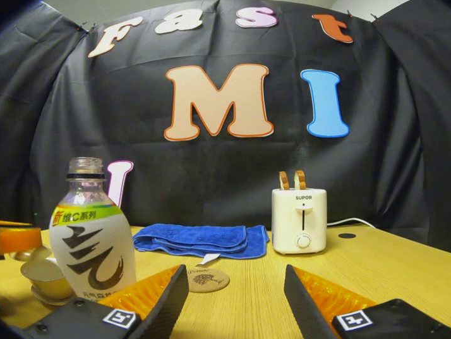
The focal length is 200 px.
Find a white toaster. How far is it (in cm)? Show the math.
Pixel: (299, 219)
Edge pixels: (271, 212), (327, 212)
Apparent size = 327 − 271 = 56 px
Actual size ≈ 13.0 cm
Distance from the camera = focal length × actual size / apparent size = 200 × 13.0 / 56 = 46.4 cm
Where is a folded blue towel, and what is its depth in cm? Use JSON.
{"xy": [200, 240], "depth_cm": 49.1}
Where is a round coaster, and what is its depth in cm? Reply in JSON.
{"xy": [208, 279], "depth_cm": 32.3}
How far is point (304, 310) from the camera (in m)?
0.093
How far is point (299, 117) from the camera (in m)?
0.707
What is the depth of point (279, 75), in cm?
68.0
